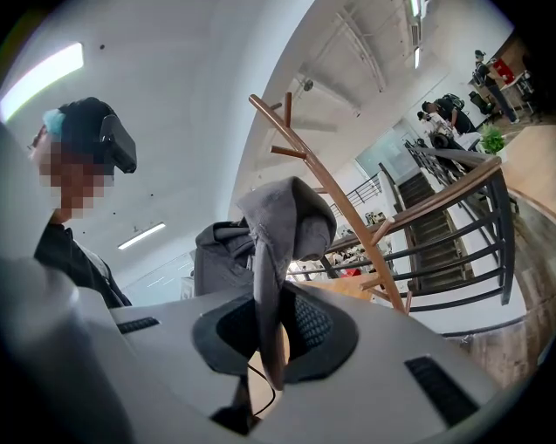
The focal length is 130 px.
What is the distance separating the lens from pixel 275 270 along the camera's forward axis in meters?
0.089

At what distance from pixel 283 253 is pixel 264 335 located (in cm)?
6.3

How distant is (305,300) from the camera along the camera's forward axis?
0.073 metres

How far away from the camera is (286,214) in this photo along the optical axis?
0.099m

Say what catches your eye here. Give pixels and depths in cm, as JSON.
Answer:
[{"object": "cap", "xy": [265, 287], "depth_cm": 8.3}]

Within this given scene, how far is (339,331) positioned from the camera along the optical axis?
1.89 inches

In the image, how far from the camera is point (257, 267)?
0.283ft

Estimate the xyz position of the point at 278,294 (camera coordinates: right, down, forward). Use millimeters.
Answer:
(0, 52, 88)

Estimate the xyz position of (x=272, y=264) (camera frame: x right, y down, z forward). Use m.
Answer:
(-0.004, 0.030, 0.089)

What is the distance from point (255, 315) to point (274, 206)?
80 millimetres

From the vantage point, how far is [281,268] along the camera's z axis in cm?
9.1

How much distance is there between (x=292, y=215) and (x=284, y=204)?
1.1 cm

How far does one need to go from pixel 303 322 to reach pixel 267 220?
74 mm

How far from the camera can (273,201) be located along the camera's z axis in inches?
3.93

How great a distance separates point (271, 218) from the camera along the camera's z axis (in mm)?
96
